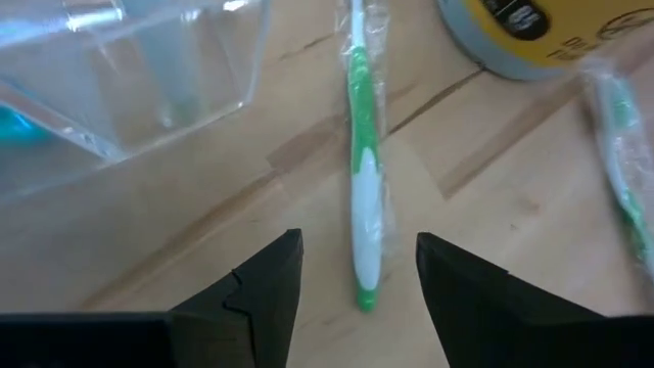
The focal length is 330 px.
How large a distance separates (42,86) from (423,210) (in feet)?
0.550

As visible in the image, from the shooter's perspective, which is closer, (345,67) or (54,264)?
(54,264)

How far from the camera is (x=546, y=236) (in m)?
0.183

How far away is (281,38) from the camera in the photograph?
152 millimetres

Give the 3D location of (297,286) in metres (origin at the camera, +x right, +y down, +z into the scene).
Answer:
(-0.009, 0.029, 0.097)

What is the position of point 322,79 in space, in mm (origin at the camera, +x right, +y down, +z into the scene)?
(-4, -51, 156)

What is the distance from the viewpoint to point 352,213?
15.1 cm

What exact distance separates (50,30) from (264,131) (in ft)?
0.292

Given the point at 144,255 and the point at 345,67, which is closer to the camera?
the point at 144,255

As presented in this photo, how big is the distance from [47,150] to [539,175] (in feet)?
0.765

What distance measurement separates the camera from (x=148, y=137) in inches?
5.22

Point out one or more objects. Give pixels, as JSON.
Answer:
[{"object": "clear toothbrushing station", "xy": [133, 72]}]

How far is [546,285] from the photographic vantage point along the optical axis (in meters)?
0.179

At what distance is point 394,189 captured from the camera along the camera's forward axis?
16.0 cm

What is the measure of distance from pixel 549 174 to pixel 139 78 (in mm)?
214

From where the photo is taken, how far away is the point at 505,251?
6.86 inches

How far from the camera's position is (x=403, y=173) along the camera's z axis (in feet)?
0.533

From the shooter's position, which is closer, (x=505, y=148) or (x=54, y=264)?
(x=54, y=264)
